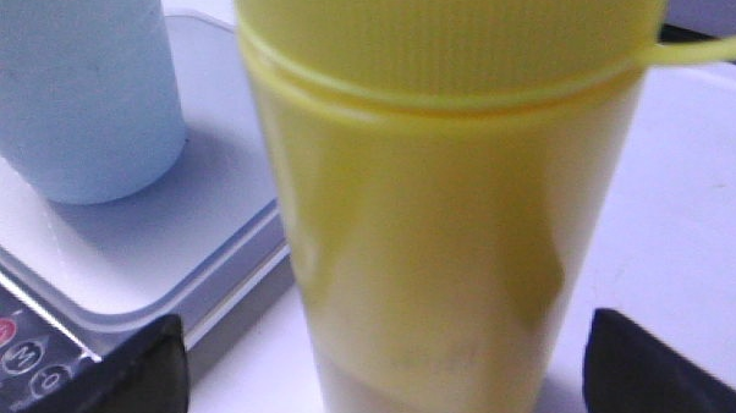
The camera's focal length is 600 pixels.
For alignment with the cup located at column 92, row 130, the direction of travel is left.
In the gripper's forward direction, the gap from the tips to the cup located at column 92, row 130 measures 7.7 cm.
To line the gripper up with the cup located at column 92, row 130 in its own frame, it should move 9.1 cm to the left and 2.5 cm up.
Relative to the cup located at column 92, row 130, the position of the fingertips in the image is lower.
